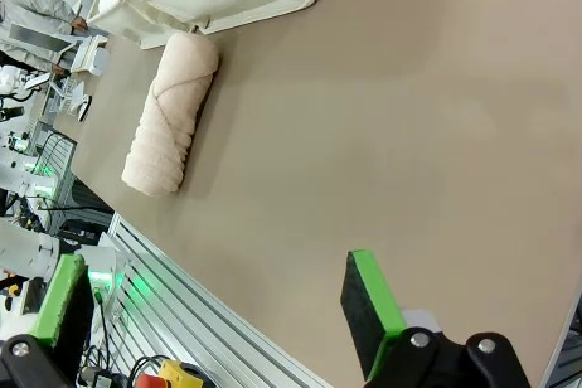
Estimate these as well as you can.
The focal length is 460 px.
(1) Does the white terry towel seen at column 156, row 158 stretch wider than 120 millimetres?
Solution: no
